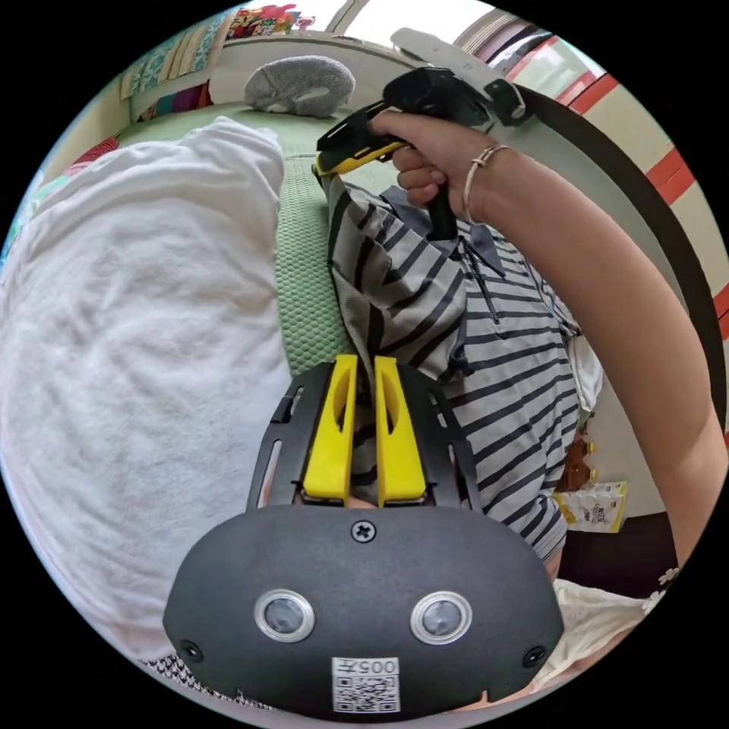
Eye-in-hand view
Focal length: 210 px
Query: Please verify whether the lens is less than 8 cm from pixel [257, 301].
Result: No
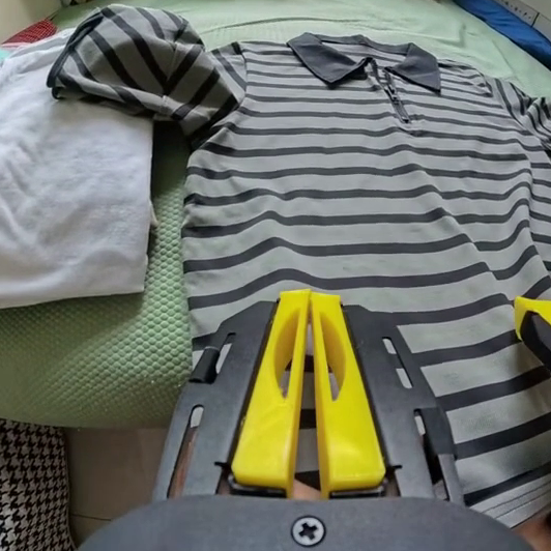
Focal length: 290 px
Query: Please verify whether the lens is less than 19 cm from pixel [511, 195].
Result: No
